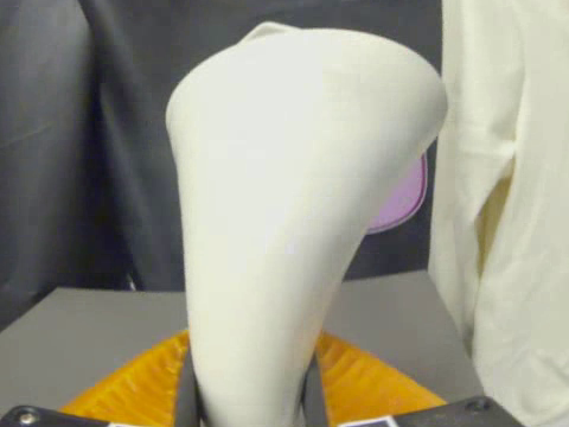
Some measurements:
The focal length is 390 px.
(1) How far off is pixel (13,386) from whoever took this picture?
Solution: 0.290 m.
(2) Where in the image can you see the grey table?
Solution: (81,339)
